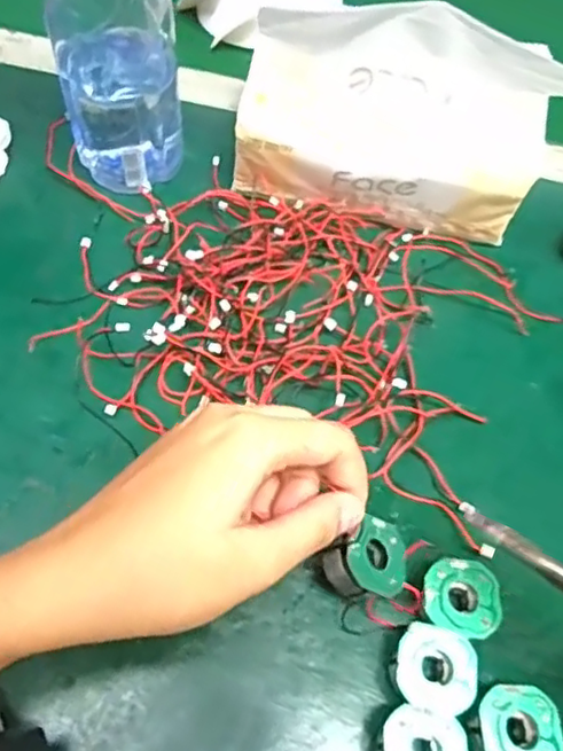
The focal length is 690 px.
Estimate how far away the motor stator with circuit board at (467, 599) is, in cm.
28.9
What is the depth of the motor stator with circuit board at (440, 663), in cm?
27.5
